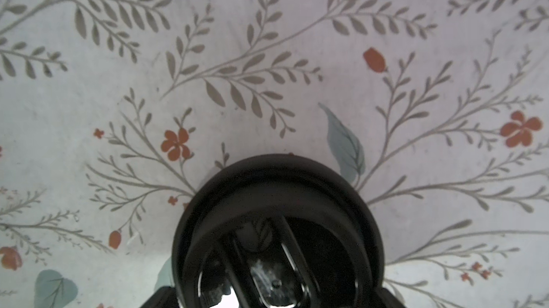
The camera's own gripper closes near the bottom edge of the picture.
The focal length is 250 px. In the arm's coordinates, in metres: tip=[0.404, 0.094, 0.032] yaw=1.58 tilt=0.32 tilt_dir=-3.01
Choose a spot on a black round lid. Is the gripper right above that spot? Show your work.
Black round lid: at (278, 252)
Going straight down, the gripper lands at: (274, 301)
Offset right in the image ~ 0.002 m
Offset up in the image ~ 0.019 m
Image right, in the arm's axes = (cos(yaw), sin(yaw)) = (cos(1.58), sin(1.58)) = (-0.009, 1.000)
Image up, in the arm's axes = (-sin(yaw), cos(yaw)) = (-1.000, -0.009)
Move = offset right * image right + offset up * image up = 0.002 * (-0.009, 1.000) + 0.019 * (-1.000, -0.009) = (-0.019, 0.002) m
Target = tip + move = (0.404, 0.094) + (-0.019, 0.002) = (0.385, 0.096) m
Distance to move = sqrt((-0.019)**2 + 0.002**2) = 0.019 m
Lined up (within 0.02 m)? 0.019 < 0.02, so yes
